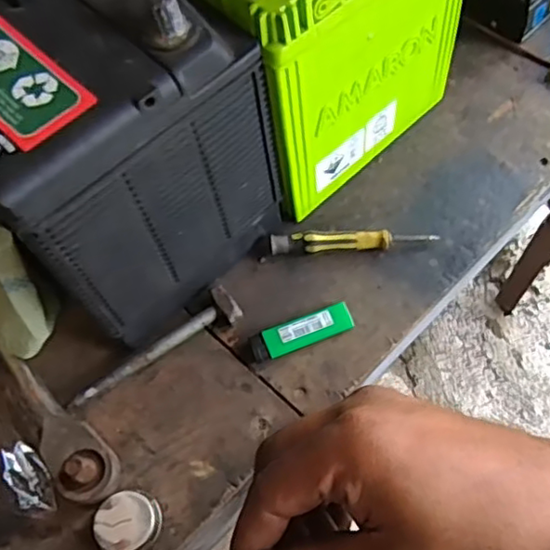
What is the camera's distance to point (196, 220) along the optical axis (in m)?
0.44

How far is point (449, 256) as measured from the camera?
513 millimetres

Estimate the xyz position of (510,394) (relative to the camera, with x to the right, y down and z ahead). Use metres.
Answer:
(0.539, 0.272, 1.351)

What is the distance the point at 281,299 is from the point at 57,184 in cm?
21.7

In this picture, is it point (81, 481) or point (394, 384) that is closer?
point (81, 481)

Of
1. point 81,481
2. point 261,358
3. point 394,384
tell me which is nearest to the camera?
point 81,481

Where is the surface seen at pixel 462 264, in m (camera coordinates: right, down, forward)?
(0.158, -0.009, 0.511)

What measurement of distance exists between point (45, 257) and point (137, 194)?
0.06 m

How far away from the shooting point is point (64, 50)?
365 millimetres

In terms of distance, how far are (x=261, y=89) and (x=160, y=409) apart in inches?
9.41

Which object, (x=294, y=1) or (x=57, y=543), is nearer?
(x=294, y=1)

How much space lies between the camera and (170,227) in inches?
16.58

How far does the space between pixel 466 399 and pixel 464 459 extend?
4.116 ft

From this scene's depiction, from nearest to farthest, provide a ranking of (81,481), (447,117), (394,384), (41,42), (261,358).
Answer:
(41,42)
(81,481)
(261,358)
(447,117)
(394,384)

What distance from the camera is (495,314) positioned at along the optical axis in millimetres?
1410

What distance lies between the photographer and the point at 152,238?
16.47 inches

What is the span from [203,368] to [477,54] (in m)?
0.41

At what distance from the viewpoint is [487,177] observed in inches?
21.41

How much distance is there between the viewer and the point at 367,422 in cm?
21.6

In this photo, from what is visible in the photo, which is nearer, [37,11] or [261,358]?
[37,11]

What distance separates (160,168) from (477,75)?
0.37m

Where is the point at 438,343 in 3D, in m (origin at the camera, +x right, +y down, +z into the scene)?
(0.395, 0.165, 1.460)

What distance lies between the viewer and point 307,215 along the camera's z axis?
0.54 metres
